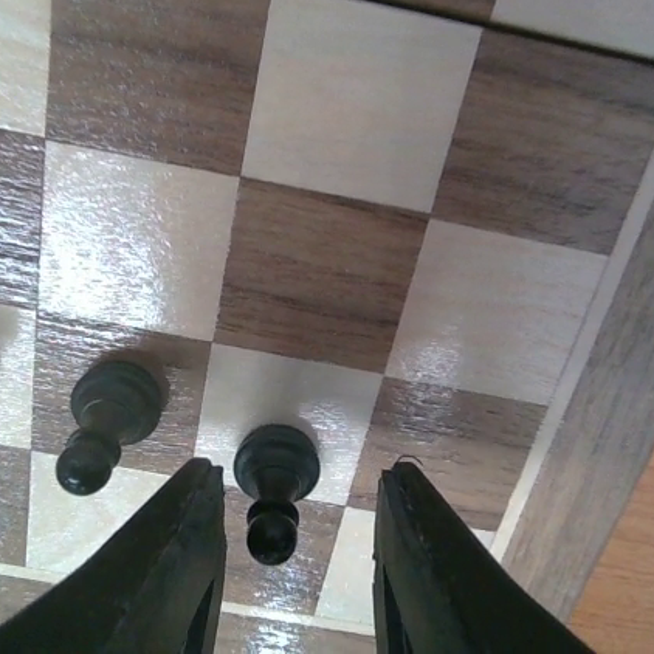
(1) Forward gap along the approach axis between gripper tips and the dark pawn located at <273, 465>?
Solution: ~0.4 inches
